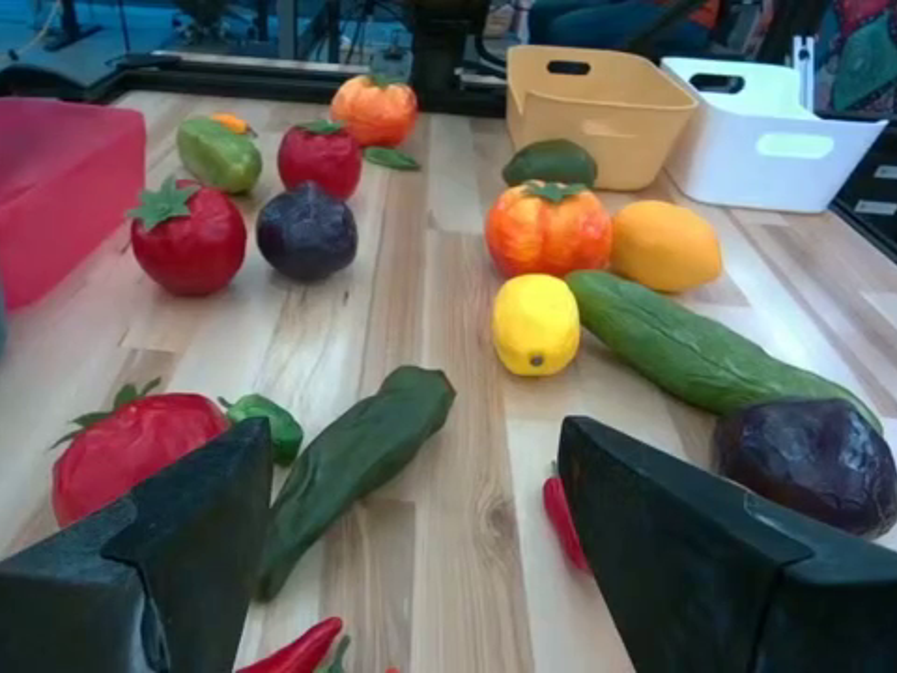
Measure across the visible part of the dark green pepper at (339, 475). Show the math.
Actual size ≈ 3.0 cm
Opposite edges: (308, 444), (361, 497)
Apparent size = √((361 − 308)² + (497 − 444)²) = 75 px
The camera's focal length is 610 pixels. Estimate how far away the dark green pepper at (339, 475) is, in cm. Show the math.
Distance = focal length × actual size / apparent size = 610 × 3.0 / 75 = 24.4 cm
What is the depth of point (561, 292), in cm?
32.6
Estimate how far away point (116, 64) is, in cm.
71.9
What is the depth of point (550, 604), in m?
0.23
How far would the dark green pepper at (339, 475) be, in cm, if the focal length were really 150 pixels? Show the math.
Distance = focal length × actual size / apparent size = 150 × 3.0 / 75 = 6.0 cm
